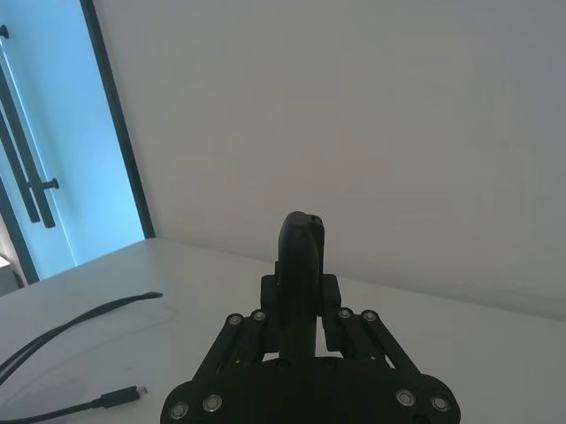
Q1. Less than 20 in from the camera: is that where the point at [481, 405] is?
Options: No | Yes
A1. Yes

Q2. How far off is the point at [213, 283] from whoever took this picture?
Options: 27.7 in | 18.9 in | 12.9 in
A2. 18.9 in

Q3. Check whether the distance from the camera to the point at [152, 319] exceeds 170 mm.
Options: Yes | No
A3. Yes

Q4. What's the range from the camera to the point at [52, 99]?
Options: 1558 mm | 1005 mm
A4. 1005 mm

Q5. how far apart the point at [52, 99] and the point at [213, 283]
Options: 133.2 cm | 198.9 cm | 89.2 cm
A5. 89.2 cm

